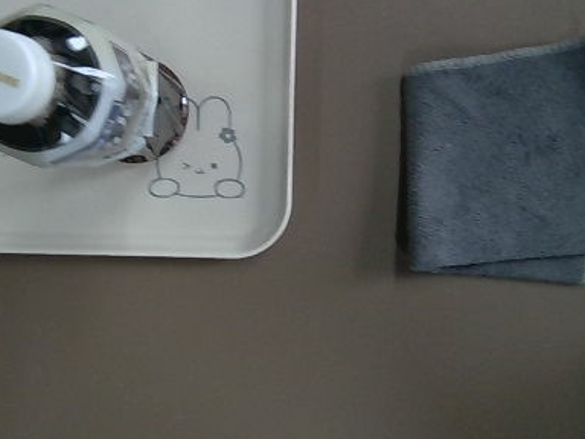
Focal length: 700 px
Depth to point (186, 124), please. (in inches) Answer in a sentence.
=> That's 17.2in.
Give me the range from the camera to point (569, 124). (in inches) Answer in a sentence.
=> Its depth is about 17.1in.
Does point (258, 323) fall at a range of less than 8in from the camera?
=> No.
From where this photo was taken, how far away is point (185, 438)? (in inches) Tell me briefly.
=> Somewhere near 18.0in.
For the log: distance between point (558, 34) and point (186, 124)? (in inches) Tell me briefly.
=> Estimated: 9.3in.
